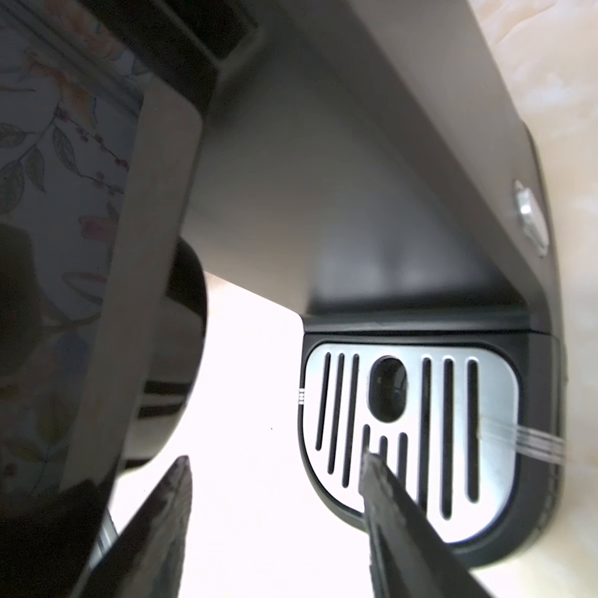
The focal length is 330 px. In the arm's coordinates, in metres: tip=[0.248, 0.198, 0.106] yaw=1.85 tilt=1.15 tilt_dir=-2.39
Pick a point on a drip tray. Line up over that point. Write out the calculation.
Drip tray: at (411, 440)
Where the gripper would land: (408, 478)
Gap right in the image ≈ 0.004 m
Gap up in the image ≈ 0.013 m
Image right, in the arm's axes = (cos(yaw), sin(yaw)) = (cos(1.85), sin(1.85)) = (-0.276, 0.961)
Image up, in the arm's axes = (-sin(yaw), cos(yaw)) = (-0.961, -0.276)
Move = gap right · image right + gap up · image up = 0.004 · (-0.276, 0.961) + 0.013 · (-0.961, -0.276) = (-0.014, 0.000) m
Target = tip + move = (0.248, 0.198) + (-0.014, 0.000) = (0.234, 0.198) m
Length of the move = √((-0.014)² + 0.000²) = 0.014 m
Lined up before moving (within 0.02 m)? 0.014 < 0.02, so yes
